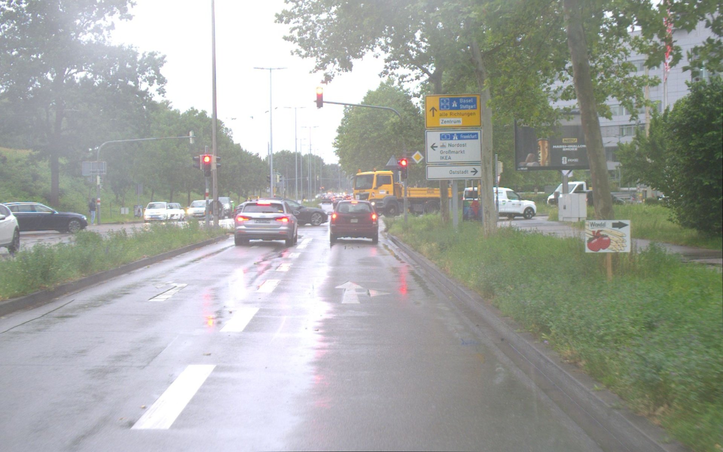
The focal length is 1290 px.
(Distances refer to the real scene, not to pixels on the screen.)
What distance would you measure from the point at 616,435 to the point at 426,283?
118 feet

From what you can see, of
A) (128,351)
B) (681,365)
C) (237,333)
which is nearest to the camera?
(681,365)

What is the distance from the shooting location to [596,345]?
10.3 metres

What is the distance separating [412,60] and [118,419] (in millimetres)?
35885

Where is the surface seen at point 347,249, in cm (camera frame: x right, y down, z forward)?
(-40, 95, 4481)

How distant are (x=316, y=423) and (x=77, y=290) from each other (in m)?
11.8

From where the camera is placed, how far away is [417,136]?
48.5 metres

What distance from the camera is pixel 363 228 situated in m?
44.0

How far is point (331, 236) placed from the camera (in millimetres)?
44867

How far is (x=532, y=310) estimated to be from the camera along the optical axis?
1348 centimetres

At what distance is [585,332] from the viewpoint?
410 inches

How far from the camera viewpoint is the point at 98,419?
29.4 ft

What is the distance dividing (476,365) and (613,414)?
36252 mm

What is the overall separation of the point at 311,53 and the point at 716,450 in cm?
4031

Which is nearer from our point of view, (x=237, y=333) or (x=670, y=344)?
(x=670, y=344)

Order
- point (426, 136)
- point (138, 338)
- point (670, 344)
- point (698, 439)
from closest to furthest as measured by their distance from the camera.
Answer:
point (698, 439), point (670, 344), point (138, 338), point (426, 136)

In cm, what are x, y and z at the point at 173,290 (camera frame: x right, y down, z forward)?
(-300, 112, 2080)

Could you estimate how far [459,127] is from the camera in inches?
1755

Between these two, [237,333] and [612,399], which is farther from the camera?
[237,333]

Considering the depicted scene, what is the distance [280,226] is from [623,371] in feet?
103

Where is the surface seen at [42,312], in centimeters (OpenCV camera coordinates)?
(-423, 121, 1721)

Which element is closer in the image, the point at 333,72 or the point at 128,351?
the point at 128,351

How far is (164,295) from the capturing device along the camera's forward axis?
19753mm
